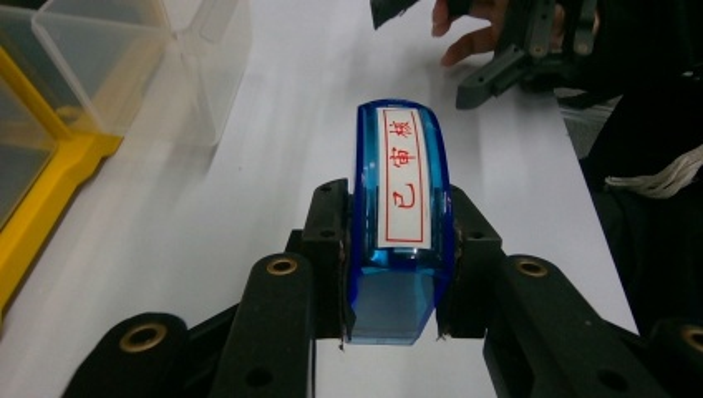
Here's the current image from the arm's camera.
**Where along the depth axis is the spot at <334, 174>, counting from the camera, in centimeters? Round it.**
25 cm

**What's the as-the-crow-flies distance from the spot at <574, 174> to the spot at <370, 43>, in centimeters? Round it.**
21 cm

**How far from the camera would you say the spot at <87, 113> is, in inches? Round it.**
8 in

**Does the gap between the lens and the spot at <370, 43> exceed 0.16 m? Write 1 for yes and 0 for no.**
1

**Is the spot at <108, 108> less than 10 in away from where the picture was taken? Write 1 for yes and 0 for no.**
1

